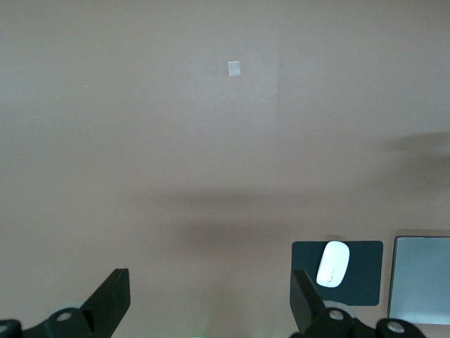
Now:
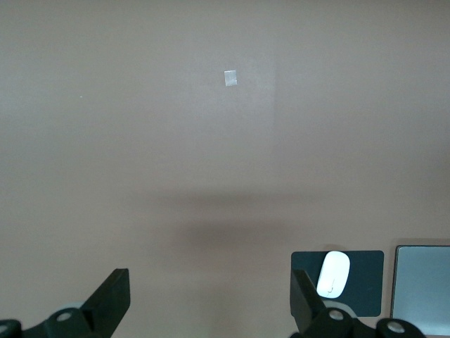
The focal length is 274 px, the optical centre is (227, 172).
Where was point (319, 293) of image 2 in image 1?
[319, 285]
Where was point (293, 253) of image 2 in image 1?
[294, 243]
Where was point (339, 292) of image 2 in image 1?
[339, 281]
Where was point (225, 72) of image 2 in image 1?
[228, 63]
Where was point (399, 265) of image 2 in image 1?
[397, 255]
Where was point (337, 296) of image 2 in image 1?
[337, 285]
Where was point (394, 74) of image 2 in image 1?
[396, 67]
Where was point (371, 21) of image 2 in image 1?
[374, 13]
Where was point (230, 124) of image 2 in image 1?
[234, 115]
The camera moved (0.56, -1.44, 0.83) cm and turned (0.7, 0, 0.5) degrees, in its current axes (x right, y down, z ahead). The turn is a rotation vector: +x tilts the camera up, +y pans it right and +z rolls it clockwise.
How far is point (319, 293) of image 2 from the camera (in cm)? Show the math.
In image 1: (319, 285)
Lens distortion: small
With the camera's turn undone = (319, 285) rotated by (-0.7, 0, -0.5) degrees = (320, 288)
Disparity in y = 288 − 293 = -5 px, too small to triangulate
Estimated depth ≈ 61.4 cm
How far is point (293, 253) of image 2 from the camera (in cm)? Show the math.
In image 1: (294, 243)
Lens distortion: small
With the camera's turn undone = (294, 243) rotated by (-0.7, 0, -0.5) degrees = (295, 246)
Disparity in y = 246 − 253 = -7 px, too small to triangulate
Estimated depth ≈ 61.6 cm
